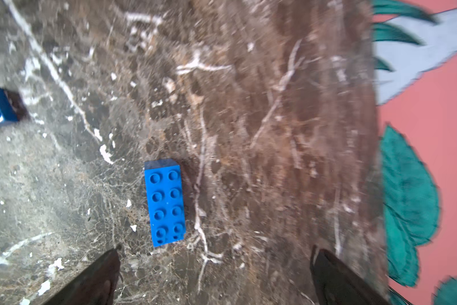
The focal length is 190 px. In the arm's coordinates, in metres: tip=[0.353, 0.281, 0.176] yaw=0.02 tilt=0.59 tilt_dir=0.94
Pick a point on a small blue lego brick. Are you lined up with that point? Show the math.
Small blue lego brick: pixel (162, 170)
Going straight down, the gripper lands at: (179, 204)
Error right in the picture ≈ -0.016 m
Error up in the picture ≈ 0.030 m
Picture right, in the arm's axes = (cos(yaw), sin(yaw)) = (cos(0.02), sin(0.02)) = (1.000, 0.020)
Picture up, in the arm's axes = (-sin(yaw), cos(yaw)) = (-0.020, 1.000)
Move = error right · picture right + error up · picture up = -0.016 · (1.000, 0.020) + 0.030 · (-0.020, 1.000) = (-0.017, 0.030) m
Target = tip + move = (0.353, 0.281) + (-0.017, 0.030) = (0.336, 0.311) m
Length of the move = √((-0.017)² + 0.030²) = 0.034 m
Lined up (within 0.02 m)? 0.034 ≥ 0.02, so no
